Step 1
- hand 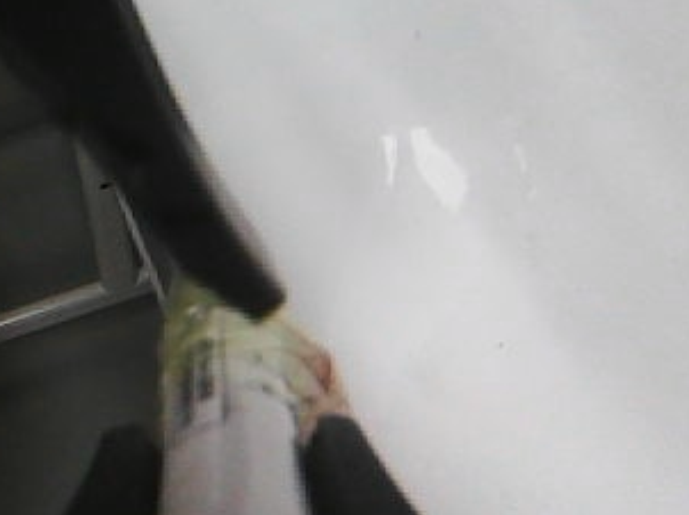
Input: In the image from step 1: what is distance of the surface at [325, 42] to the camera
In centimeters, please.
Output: 30.0 cm.
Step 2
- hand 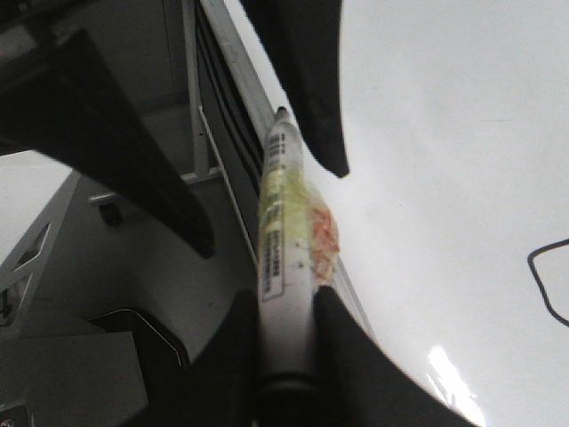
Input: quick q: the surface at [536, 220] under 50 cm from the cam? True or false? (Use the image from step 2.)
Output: True.
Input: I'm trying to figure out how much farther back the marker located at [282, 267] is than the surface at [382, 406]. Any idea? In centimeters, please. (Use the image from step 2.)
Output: 4.3 cm.
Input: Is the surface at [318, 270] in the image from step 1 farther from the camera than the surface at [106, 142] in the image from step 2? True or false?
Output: True.
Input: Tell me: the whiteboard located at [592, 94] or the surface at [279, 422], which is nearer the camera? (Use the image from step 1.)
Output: The surface at [279, 422].
